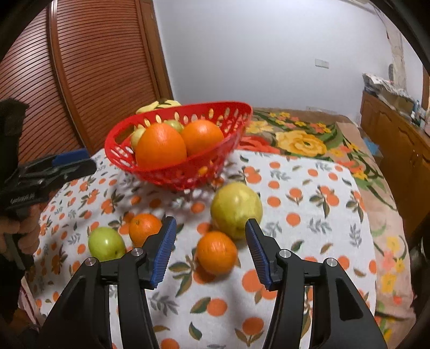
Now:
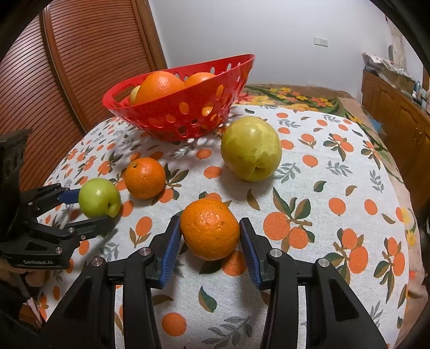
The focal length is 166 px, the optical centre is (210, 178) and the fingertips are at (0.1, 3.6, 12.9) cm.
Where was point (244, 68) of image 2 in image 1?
[239, 131]
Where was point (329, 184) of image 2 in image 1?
[306, 243]
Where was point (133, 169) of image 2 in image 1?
[136, 226]
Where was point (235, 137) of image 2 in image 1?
[220, 202]
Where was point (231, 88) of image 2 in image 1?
[225, 152]
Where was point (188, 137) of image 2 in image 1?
[184, 189]
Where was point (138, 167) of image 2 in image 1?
[140, 225]
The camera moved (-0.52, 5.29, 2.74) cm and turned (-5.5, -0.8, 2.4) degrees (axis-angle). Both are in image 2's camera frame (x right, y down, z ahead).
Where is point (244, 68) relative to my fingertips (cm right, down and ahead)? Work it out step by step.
Same point in image 1: (239, 131)
Lens distortion: too large to triangulate
Depth by eye: about 15.8 cm
Right of the camera: about 4.0 cm
Down from the camera: about -12.7 cm
Offset = (right, down, depth) - fingertips = (4.0, -12.7, 15.8) - (0.1, 3.6, 12.9) = (3.9, -16.3, 2.9) cm
If I closed now, would that point be between the fingertips? no
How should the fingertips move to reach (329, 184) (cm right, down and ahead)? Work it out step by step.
Same point in image 1: (306, 243)
Lens distortion: too large to triangulate
Depth by eye: about 14.7 cm
Right of the camera: about 13.0 cm
Down from the camera: about 0.7 cm
Offset = (right, down, depth) - fingertips = (13.0, 0.7, 14.7) - (0.1, 3.6, 12.9) = (12.9, -2.9, 1.8) cm
If I closed now, would that point be between the fingertips? no
